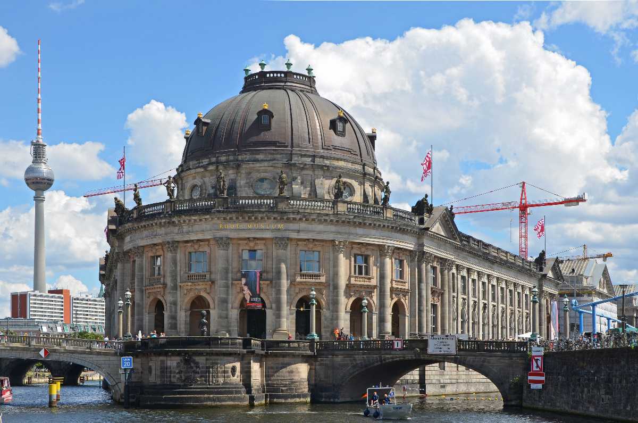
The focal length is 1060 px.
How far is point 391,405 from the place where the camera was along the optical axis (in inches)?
2771

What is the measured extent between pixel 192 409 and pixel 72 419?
827 cm

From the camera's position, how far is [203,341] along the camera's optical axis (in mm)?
76938

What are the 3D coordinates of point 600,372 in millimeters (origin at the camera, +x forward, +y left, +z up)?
(65188, -17303, -9901)

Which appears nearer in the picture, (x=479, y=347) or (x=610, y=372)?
(x=610, y=372)

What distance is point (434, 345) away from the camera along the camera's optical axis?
79.3 meters

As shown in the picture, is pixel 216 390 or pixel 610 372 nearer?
pixel 610 372

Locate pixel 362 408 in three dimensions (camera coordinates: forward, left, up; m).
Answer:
(79.06, -3.23, -14.66)

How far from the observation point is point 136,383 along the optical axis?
79562 millimetres

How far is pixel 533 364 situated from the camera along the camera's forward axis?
74.9m

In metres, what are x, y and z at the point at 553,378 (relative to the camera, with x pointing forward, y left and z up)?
(73.62, -16.26, -11.55)

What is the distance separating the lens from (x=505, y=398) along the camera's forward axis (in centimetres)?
7862

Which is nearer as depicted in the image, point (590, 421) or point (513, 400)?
point (590, 421)

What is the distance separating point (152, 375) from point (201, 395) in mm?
4576

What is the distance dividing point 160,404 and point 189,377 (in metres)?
2.85

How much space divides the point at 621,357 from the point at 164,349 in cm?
3242

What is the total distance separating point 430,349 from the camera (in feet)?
261

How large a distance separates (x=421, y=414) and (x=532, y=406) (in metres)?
7.98

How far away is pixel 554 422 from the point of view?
6638 cm

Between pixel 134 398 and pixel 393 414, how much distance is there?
20.9 meters

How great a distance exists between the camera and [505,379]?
78.7 metres
